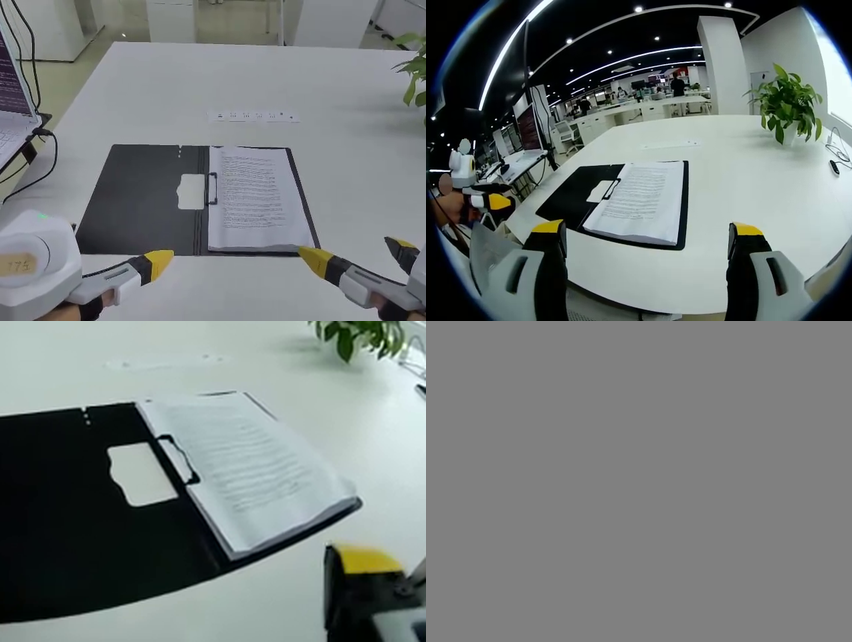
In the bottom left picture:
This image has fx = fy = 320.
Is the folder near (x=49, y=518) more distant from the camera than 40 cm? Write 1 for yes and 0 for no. 0
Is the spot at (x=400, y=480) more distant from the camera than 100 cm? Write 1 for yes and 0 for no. 0
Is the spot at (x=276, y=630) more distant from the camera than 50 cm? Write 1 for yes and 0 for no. 0
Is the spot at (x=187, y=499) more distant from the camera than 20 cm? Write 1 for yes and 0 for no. 1
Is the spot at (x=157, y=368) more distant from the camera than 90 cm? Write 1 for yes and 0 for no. 0
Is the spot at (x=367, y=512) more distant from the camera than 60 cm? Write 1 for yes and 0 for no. 0
